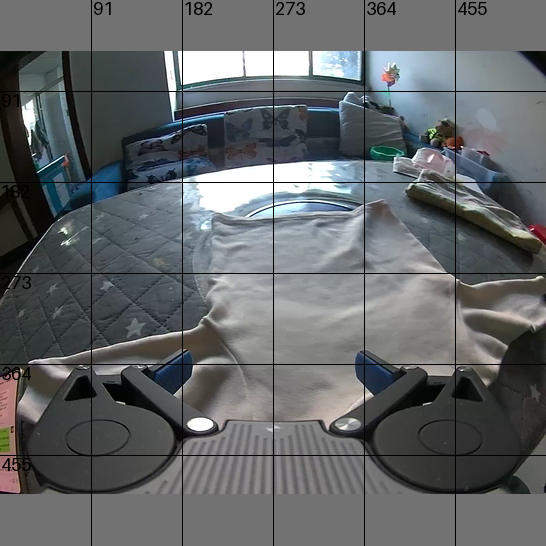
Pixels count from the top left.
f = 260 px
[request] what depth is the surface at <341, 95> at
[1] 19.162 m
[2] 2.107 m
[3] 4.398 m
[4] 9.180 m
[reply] 2
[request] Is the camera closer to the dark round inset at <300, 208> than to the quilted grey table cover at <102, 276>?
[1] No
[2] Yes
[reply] 1
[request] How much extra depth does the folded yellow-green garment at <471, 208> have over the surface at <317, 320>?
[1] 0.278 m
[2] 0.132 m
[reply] 2
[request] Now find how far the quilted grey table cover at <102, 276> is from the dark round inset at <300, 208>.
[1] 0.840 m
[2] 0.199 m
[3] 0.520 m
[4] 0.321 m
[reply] 4
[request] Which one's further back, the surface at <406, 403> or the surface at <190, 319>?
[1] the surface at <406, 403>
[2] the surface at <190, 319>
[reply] 2
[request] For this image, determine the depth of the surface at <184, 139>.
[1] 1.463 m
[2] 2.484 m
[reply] 1
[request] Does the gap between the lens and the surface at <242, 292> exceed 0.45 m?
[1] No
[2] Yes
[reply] 1
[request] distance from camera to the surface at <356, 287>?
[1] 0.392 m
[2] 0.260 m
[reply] 2
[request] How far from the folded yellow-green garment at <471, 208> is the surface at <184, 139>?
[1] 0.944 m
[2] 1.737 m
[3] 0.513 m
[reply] 2
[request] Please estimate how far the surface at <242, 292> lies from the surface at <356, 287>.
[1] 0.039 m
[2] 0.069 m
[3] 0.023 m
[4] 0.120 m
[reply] 4
